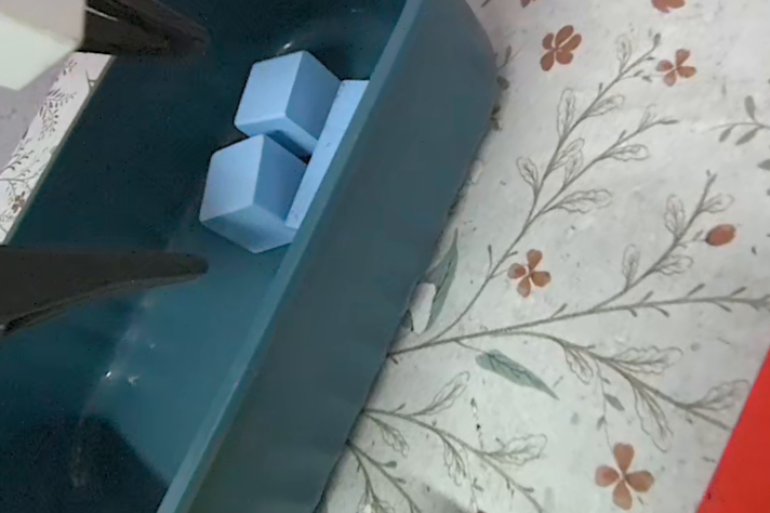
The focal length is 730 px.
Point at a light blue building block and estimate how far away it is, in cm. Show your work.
Position in the image: (250, 182)
Endpoints: (243, 245), (262, 137)
Size in the image = sqrt((262 - 243)^2 + (245 - 137)^2) = 110 px
Actual size ≈ 4.3 cm
Depth = focal length * actual size / size in the image = 730 * 4.3 / 110 = 28.5 cm
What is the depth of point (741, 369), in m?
0.181
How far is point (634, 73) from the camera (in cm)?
23.7
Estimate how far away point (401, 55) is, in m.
0.205
